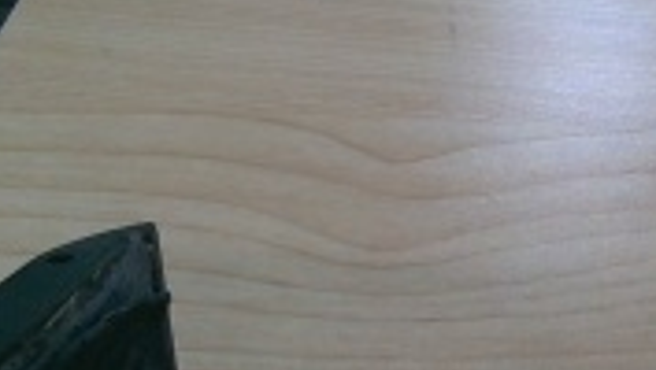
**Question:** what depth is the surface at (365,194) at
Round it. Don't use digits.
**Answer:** Sixteen centimetres

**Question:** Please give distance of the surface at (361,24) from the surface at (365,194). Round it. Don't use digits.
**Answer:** Six centimetres

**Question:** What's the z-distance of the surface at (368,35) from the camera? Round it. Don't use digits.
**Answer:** Twenty-one centimetres

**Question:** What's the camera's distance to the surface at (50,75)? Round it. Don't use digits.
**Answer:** Nineteen centimetres

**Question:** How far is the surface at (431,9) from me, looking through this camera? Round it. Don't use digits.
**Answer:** Twenty-two centimetres

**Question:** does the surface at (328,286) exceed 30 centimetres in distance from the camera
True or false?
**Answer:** False

